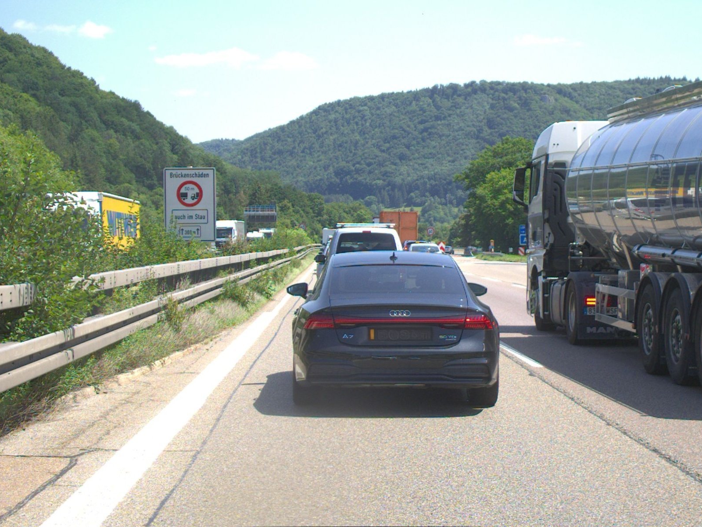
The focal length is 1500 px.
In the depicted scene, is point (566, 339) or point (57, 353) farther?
point (566, 339)

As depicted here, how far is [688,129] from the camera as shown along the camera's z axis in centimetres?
1737

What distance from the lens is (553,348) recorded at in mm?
21697

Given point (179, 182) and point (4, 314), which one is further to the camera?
point (179, 182)

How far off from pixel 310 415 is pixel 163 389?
2.74m

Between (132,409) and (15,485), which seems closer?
(15,485)

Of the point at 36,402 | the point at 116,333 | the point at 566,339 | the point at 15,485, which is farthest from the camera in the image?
the point at 566,339

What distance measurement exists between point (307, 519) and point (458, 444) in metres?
3.32

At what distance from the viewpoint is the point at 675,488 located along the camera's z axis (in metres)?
9.47

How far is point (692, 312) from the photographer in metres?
16.0

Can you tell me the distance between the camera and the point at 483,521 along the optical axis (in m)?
8.35

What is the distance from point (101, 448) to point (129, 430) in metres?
1.00

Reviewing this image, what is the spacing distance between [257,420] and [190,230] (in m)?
28.2

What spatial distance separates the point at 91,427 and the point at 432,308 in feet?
9.76

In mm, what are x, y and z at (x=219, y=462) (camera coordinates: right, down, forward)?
(-912, 1370, 10441)

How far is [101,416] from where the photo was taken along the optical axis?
13.2 meters

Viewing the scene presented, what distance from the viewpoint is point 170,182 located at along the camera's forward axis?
1609 inches

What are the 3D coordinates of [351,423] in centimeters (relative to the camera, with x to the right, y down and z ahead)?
(1, 135, 1275)

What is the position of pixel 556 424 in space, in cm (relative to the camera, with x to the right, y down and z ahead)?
(174, 135, 1272)

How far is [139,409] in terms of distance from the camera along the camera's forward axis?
13745mm

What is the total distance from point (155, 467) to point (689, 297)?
7665mm

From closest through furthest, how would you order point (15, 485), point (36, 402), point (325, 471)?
point (15, 485), point (325, 471), point (36, 402)

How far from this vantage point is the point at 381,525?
824 cm
